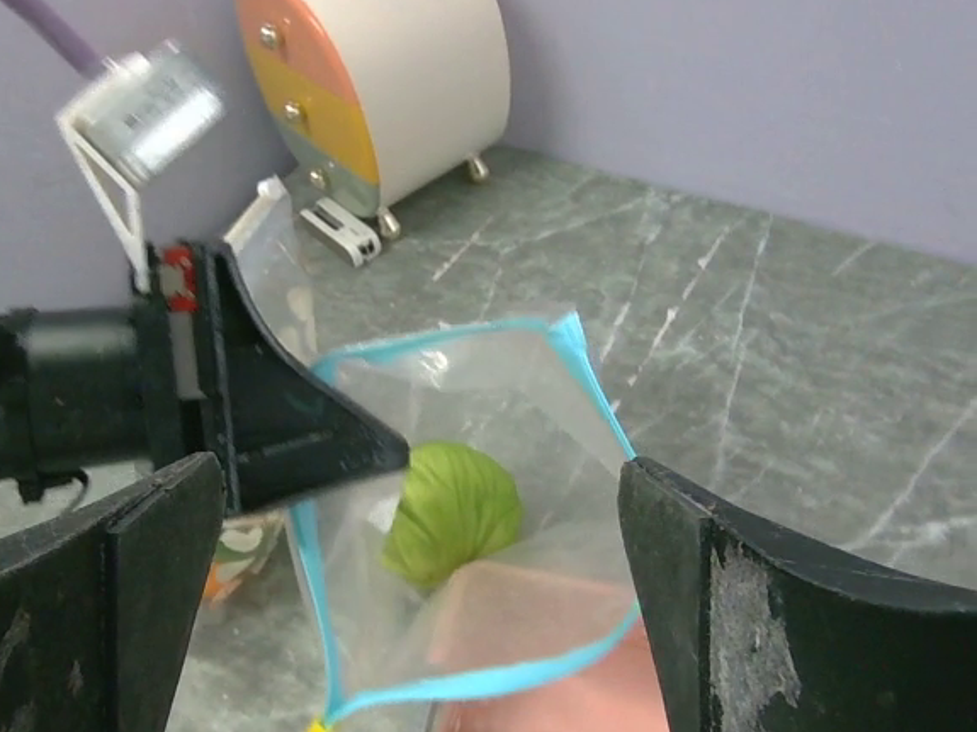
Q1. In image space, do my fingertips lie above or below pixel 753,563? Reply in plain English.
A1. In the image, the fingertips are above pixel 753,563.

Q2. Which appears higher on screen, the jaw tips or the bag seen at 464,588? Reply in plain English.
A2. The jaw tips are higher in the picture.

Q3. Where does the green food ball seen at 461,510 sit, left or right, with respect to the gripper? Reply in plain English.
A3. The side of the gripper that the green food ball seen at 461,510 is on is the right.

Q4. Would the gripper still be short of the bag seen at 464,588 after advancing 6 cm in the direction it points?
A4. yep

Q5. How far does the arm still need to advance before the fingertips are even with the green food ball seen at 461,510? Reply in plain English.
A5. Depth-wise, along the approach, the green food ball seen at 461,510 lies in front of the fingers by 12.4 cm.

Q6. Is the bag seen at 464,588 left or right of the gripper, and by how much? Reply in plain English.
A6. The side-to-side move that centers the gripper on the bag seen at 464,588 is 1.4 cm right.

